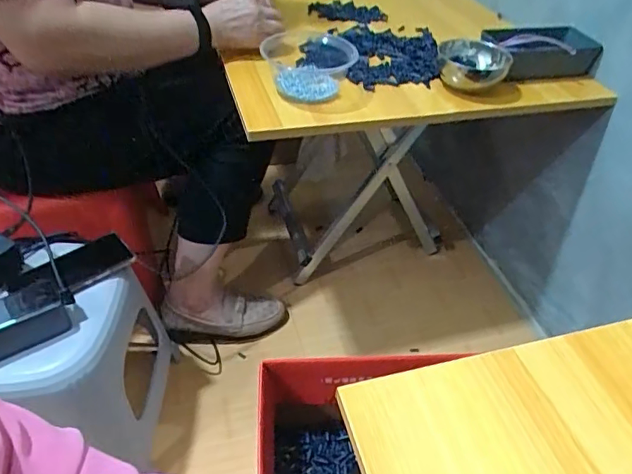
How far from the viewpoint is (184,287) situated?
0.92 metres

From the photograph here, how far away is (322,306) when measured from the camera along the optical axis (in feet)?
3.63

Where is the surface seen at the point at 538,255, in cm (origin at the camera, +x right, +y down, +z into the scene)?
(50.2, 4.2, 112.5)

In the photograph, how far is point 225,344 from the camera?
1.01 m

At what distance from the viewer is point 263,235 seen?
4.167 ft

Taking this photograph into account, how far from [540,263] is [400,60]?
0.59 m

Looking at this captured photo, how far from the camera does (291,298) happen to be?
1.15 m

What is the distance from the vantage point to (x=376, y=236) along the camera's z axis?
1305 millimetres

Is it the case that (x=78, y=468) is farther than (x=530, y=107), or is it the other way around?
(x=530, y=107)

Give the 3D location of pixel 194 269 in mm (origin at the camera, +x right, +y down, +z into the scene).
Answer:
(-211, 57, 889)

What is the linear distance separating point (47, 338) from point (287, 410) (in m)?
0.41

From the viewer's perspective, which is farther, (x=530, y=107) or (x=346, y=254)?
(x=346, y=254)

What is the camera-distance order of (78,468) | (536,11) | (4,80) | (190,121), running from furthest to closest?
(536,11)
(190,121)
(4,80)
(78,468)

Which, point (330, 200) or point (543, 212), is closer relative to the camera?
point (543, 212)

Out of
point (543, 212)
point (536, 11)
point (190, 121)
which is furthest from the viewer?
point (543, 212)

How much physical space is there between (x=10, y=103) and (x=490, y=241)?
99.8 cm

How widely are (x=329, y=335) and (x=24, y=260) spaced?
0.59m

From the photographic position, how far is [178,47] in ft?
2.34

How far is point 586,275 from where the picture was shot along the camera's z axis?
93.7cm

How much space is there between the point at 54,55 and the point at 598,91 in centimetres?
80.1

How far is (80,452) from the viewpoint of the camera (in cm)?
28.3

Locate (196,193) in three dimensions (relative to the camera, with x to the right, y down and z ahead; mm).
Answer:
(-249, -90, 1058)

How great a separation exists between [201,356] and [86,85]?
0.53m
